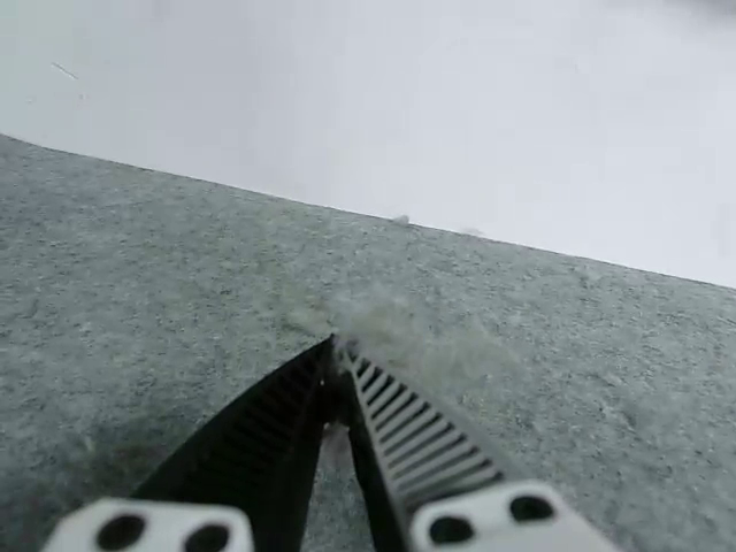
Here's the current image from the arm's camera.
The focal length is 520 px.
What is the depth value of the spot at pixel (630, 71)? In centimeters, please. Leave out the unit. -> 36.1
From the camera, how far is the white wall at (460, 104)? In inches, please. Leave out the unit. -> 15.4
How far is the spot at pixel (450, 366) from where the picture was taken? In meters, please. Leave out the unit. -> 0.300
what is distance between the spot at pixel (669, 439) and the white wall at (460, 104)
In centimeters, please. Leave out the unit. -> 26.3
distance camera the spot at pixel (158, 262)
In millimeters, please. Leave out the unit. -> 348
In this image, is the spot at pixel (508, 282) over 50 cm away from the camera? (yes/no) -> No
